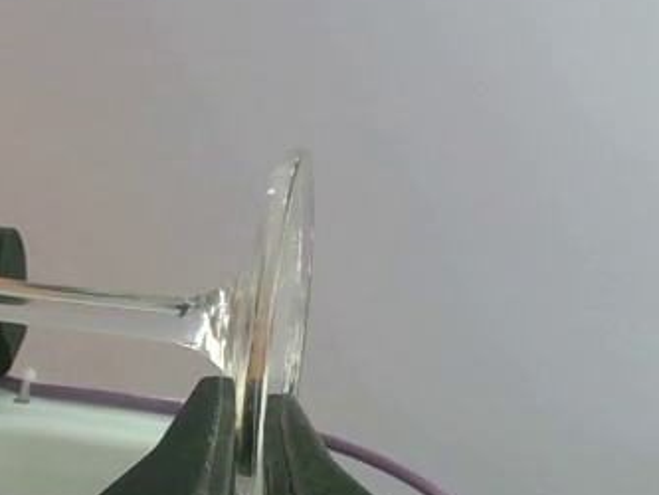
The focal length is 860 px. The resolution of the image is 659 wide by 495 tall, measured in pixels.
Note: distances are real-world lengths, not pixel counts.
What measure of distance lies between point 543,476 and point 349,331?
224 mm

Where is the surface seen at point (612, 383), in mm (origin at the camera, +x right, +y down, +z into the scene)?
(252, 123, 788)

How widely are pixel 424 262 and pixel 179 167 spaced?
0.244 m

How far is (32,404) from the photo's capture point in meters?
0.410

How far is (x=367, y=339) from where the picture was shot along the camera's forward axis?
2.620ft

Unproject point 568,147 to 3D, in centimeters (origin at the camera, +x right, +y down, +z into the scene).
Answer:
(20.5, -8.6, 77.0)

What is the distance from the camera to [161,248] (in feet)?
2.647

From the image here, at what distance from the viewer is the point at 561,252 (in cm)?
77.9

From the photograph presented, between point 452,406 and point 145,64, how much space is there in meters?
0.426

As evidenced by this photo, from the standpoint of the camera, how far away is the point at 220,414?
0.123m

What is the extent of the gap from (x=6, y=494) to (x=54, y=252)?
43.8cm

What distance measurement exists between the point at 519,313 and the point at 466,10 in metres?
0.270

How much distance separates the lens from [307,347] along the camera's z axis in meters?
0.803

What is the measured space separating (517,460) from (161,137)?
0.447m

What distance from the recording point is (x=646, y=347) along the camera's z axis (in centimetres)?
78.3

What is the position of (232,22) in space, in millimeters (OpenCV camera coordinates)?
(-90, -203, 781)

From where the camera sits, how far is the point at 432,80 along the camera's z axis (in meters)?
0.773

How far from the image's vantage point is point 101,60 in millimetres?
793
